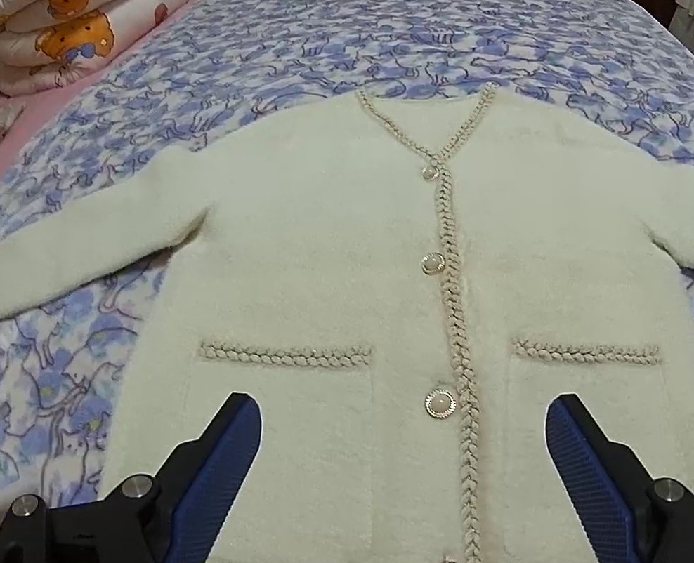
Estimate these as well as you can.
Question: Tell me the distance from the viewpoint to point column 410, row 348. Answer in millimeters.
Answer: Approximately 345 millimeters.

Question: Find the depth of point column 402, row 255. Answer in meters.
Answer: Point column 402, row 255 sits about 0.408 meters away.

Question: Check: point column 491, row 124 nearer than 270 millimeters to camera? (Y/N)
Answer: N.

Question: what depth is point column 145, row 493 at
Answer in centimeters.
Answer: 7.5 centimeters from the camera.

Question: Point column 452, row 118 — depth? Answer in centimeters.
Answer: It's about 54.2 centimeters away.

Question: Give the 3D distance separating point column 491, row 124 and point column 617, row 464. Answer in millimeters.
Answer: Close to 532 millimeters.

